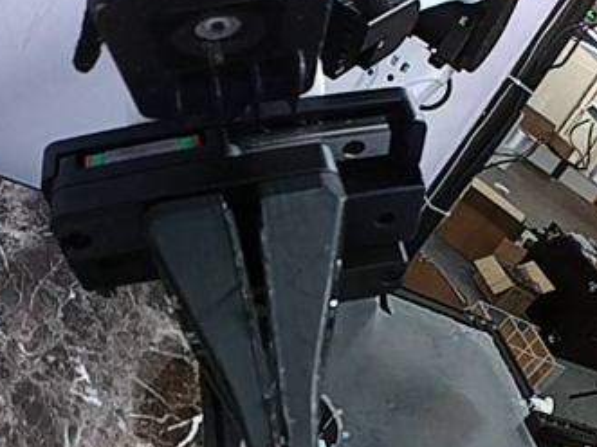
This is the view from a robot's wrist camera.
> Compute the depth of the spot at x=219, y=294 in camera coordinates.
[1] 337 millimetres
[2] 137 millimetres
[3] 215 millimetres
[2] 137 millimetres
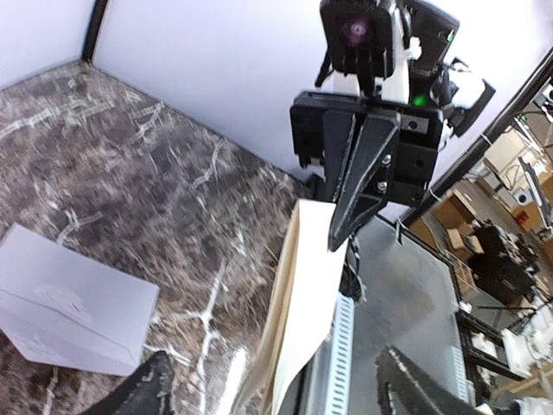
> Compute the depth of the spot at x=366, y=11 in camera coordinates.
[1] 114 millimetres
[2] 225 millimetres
[1] 114 millimetres
